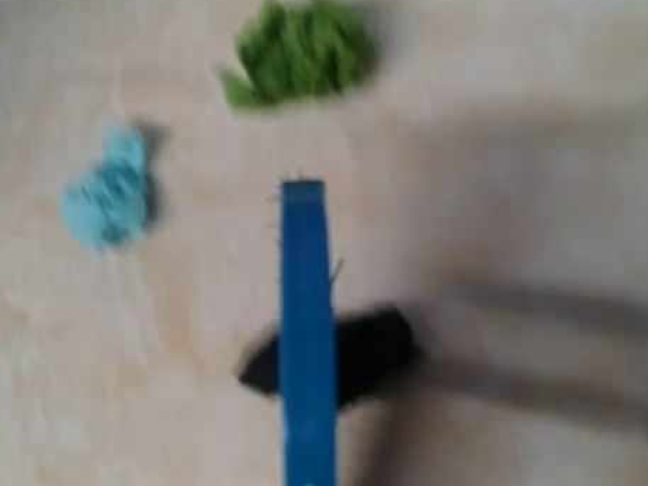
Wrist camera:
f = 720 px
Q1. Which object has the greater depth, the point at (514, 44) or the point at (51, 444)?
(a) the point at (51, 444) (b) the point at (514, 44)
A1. (a)

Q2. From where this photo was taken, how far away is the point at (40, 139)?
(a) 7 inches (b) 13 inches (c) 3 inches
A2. (b)

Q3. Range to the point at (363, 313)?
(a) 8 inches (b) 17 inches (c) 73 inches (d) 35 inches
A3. (a)

